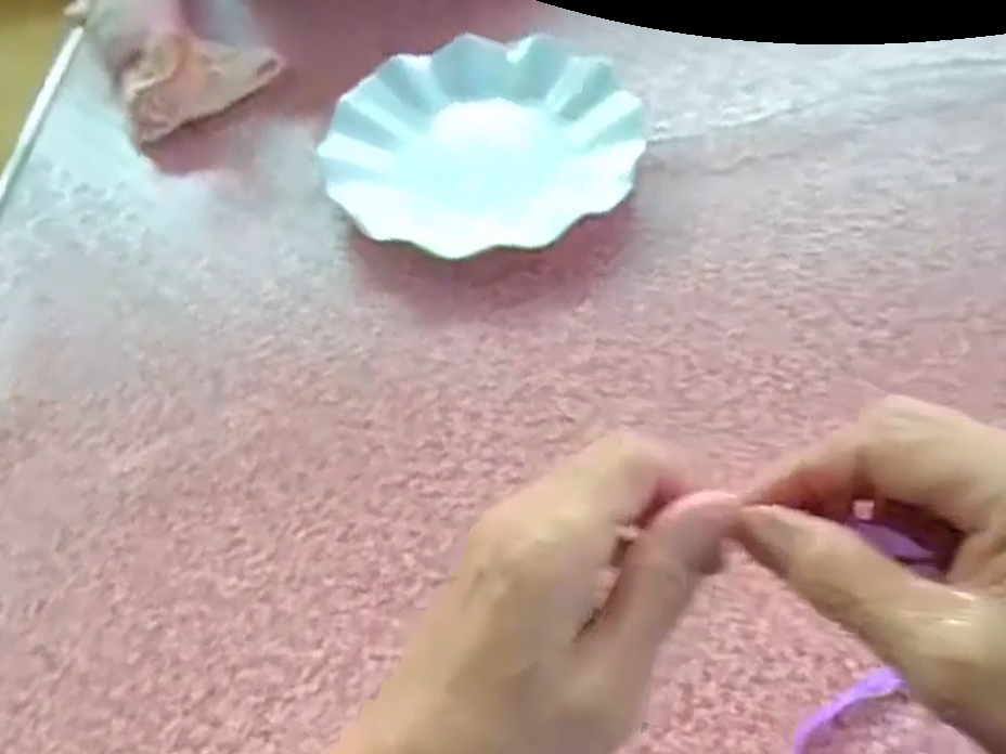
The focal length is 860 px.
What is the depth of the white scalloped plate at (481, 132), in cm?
52.7
